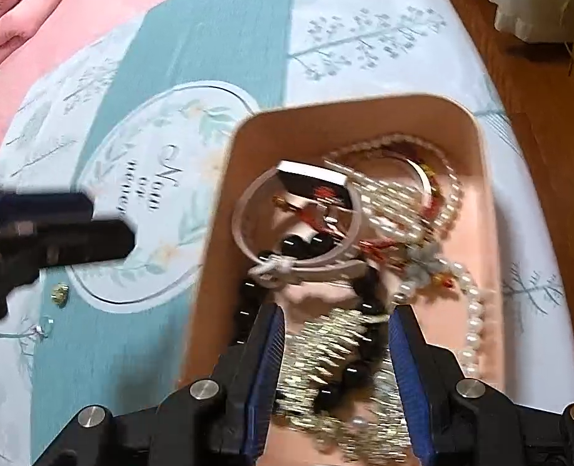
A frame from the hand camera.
Operator: From the camera's point of view, which is nearer: the pink tray at [481, 145] or the surface at [149, 290]?
Robot: It looks like the pink tray at [481, 145] is nearer.
Operator: How far is the surface at [132, 184] to the pink tray at [481, 145] in mm?
Robot: About 256 mm, straight-line.
Operator: I need to know which is nearer the camera, the surface at [177, 262] or the surface at [109, 232].
Robot: I'd say the surface at [109, 232].
Operator: How far is the surface at [411, 59] from me, looking through this camera in mm?
Robot: Looks like 242 mm.
